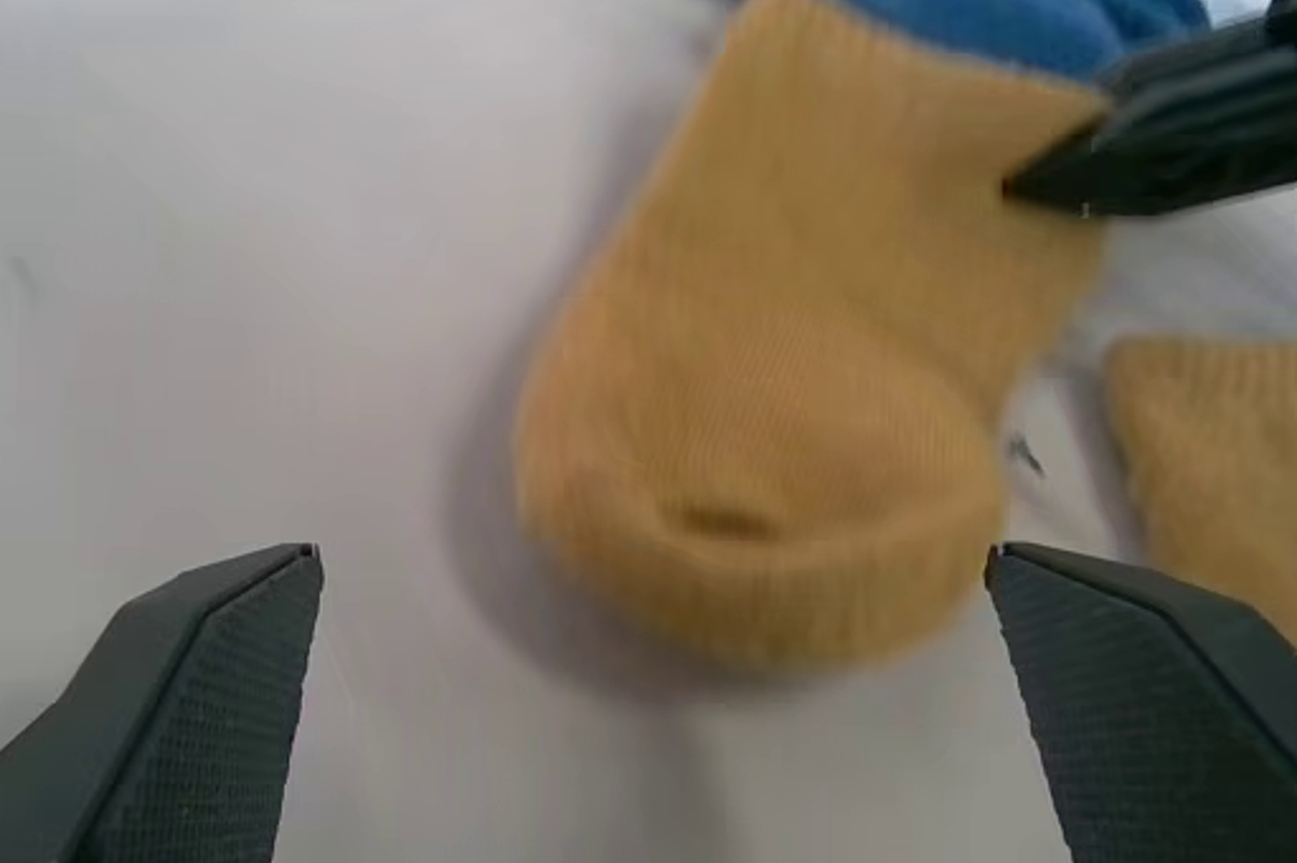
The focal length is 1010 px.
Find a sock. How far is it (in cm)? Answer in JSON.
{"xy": [757, 455], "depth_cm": 14.7}
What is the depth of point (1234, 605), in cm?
7.6
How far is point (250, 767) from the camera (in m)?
0.080
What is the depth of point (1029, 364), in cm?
18.7
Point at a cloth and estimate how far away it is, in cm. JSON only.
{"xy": [1052, 3], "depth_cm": 22.7}
